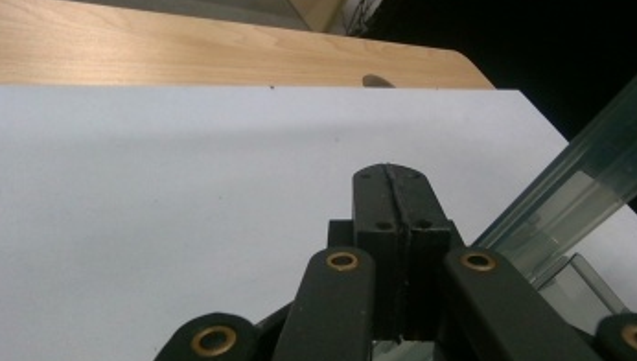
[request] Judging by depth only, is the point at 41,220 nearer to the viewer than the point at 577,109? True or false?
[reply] true
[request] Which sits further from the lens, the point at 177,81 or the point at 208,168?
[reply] the point at 177,81
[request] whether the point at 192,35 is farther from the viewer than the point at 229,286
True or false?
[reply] true
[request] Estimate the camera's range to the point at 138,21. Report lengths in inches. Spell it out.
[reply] twelve inches
